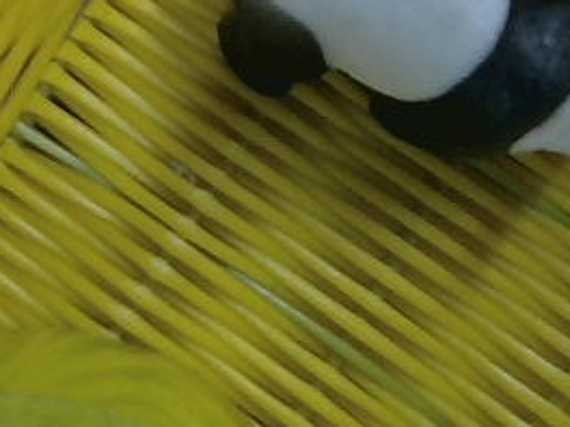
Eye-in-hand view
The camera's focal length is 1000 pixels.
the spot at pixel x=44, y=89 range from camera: 18.4 cm
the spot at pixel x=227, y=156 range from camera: 18.5 cm
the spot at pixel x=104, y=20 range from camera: 18.4 cm
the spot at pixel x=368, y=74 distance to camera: 15.7 cm
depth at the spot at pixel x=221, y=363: 18.8 cm
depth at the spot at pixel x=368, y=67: 15.5 cm
